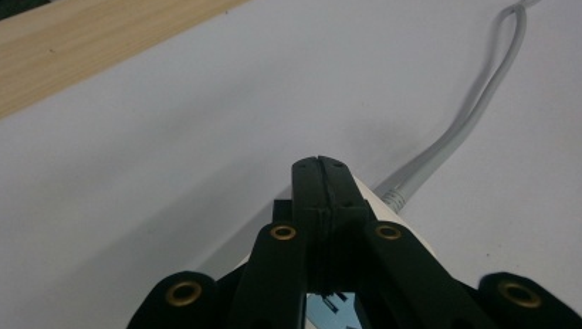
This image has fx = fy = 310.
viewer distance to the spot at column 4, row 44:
21 centimeters
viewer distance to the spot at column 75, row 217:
16 centimeters
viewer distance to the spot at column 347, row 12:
25 centimeters
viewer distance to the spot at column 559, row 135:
24 centimeters
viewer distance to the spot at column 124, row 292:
15 centimeters
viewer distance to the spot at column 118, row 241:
16 centimeters
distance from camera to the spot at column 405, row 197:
19 centimeters
